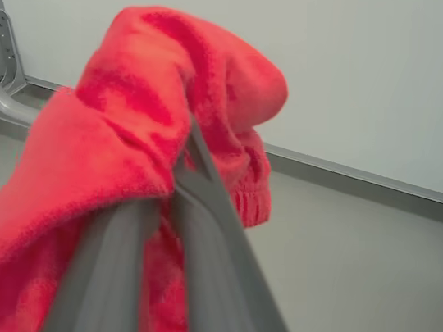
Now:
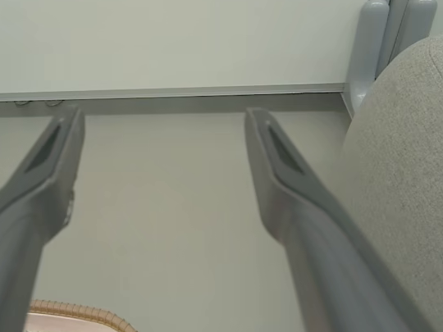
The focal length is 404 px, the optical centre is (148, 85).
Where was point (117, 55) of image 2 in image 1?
hidden
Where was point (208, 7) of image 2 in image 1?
[372, 88]
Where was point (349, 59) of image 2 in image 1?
out of view
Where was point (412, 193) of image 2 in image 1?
out of view
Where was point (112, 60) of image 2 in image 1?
hidden
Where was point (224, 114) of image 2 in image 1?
[346, 196]
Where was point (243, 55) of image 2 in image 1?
[394, 146]
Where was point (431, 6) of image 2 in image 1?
out of view
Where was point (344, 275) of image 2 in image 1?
on the gripper
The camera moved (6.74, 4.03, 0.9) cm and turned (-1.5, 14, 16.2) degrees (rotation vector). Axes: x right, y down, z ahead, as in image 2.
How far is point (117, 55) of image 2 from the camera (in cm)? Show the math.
Match in image 1: hidden, so can't triangulate
Estimated depth ≈ 70.5 cm
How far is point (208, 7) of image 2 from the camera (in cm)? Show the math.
Match in image 1: (372, 88)
Lens distortion: small
With the camera's turn undone = (372, 88) rotated by (1.5, -14, -16.2) degrees = (249, 34)
Shift in x = 249 - 208 = 41 px
Pixels from centre = 249 - 148 = 101 px
Depth = (focal length · move right - pixels from centre · move ahead) / shift = (404 · 6.74 - 101 · 0.9) / 41 = (2722.96 - 90.9) / 41 = 2632.06 / 41 = 64.2 cm
